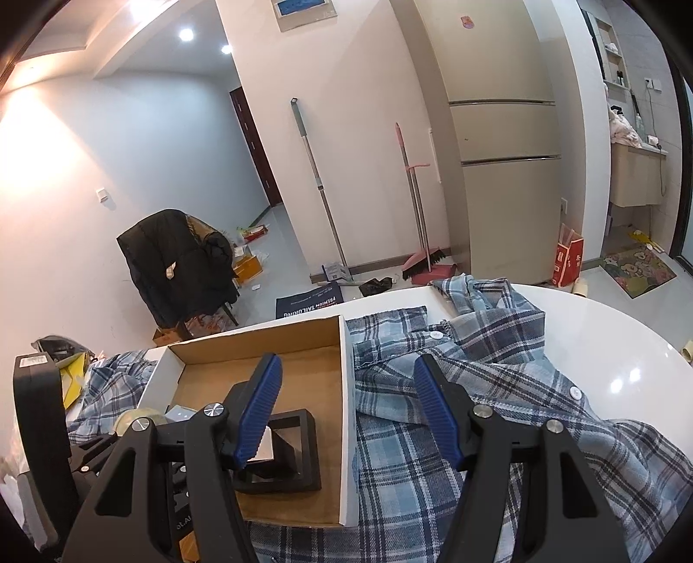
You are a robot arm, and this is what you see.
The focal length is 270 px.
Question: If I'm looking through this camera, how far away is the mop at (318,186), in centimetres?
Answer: 141.2

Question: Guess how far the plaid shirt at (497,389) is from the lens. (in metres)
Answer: 0.158

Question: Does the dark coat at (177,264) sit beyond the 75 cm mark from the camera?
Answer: Yes.

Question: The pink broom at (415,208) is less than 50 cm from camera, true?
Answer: No.

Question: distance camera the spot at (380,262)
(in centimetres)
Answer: 169.6

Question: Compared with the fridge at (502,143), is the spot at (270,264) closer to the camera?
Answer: No.

